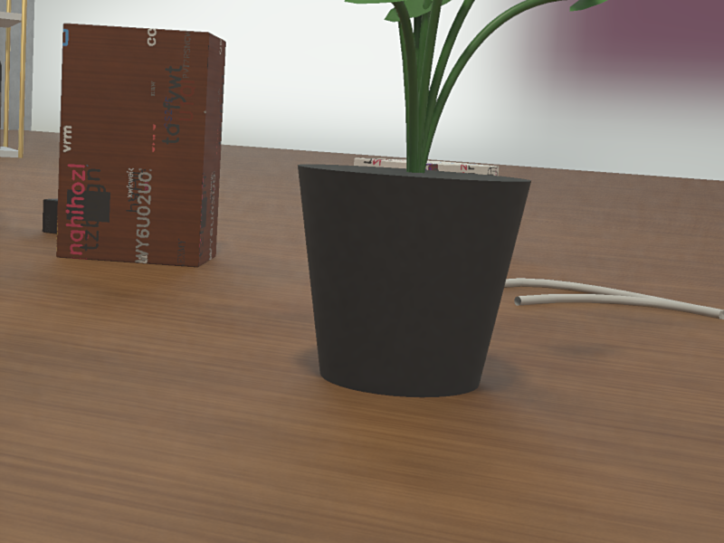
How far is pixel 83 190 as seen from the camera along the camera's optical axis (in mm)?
742

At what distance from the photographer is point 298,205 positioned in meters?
1.420

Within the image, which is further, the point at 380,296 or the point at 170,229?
the point at 170,229

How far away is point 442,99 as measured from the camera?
1.422 feet

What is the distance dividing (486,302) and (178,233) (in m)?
0.372

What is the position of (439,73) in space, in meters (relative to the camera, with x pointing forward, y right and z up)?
(0.430, 0.031, 0.080)

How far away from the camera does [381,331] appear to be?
0.407 metres

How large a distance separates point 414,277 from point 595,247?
0.734m

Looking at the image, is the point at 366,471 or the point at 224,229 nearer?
the point at 366,471

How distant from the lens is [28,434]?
33.3 centimetres

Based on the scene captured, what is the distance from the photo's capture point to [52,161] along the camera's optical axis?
2263 mm

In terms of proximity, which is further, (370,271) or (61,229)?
(61,229)

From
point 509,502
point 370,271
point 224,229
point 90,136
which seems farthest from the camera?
point 224,229

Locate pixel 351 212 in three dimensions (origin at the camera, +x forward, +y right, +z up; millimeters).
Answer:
(400, -4, 22)

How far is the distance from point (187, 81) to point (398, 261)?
1.243 feet

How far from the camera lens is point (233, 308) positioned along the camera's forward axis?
58.9 cm

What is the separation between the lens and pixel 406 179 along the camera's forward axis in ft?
1.276

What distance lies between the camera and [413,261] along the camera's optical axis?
0.398m

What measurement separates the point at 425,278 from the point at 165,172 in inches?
14.99

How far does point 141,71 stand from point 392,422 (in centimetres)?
43.3

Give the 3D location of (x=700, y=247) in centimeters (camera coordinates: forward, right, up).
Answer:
(118.2, 37.5, 2.7)

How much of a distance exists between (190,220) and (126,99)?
94 millimetres

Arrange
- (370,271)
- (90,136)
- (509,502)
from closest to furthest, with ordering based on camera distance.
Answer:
(509,502) < (370,271) < (90,136)
